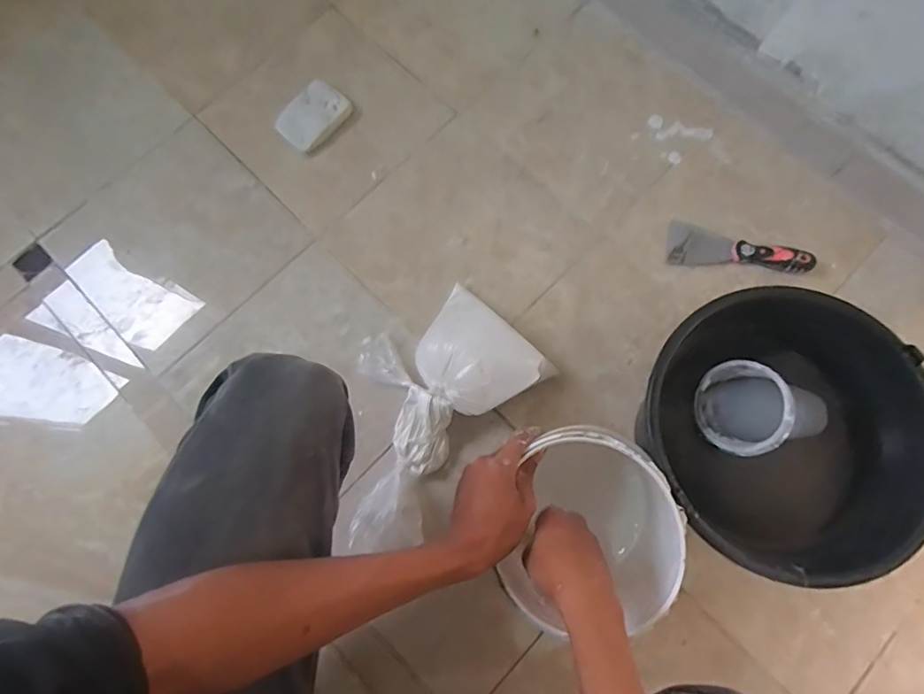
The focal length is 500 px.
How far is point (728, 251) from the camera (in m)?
0.695
